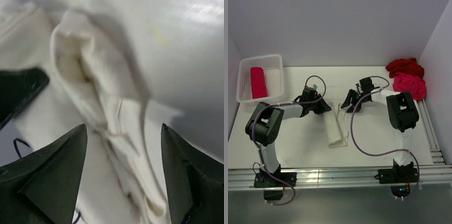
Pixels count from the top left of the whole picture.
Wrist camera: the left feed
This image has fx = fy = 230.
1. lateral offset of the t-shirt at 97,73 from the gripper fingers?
left by 15 mm
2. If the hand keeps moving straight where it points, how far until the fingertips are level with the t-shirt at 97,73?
around 21 mm
